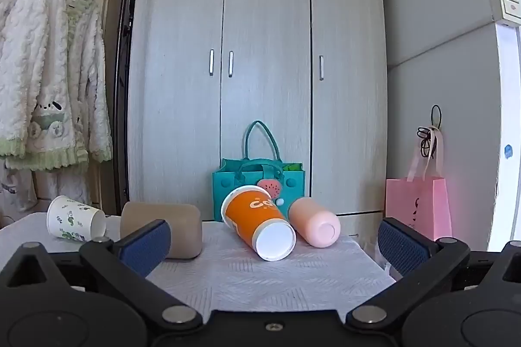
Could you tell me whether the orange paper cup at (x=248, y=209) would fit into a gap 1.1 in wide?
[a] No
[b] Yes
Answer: a
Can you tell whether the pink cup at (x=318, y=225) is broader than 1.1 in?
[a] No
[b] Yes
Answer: b
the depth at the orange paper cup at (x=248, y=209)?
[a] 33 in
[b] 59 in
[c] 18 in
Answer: c
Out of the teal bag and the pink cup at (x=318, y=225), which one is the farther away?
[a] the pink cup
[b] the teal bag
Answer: b
